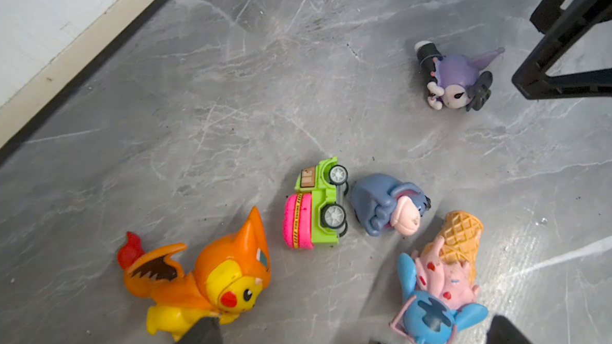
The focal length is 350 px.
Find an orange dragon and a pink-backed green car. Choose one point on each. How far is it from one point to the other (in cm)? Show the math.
Orange dragon: pixel (219, 291), depth ~ 16.7 cm
Pink-backed green car: pixel (316, 224), depth ~ 19.7 cm
Gap in the image plane ~ 4.9 cm
Depth gap = 19.7 - 16.7 = 3.0 cm
Distance = sqrt(gap in the image plane**2 + depth gap**2) = sqrt(4.9**2 + 3.0**2) = 5.7 cm
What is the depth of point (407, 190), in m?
0.206
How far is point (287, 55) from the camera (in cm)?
26.2
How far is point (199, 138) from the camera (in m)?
0.233
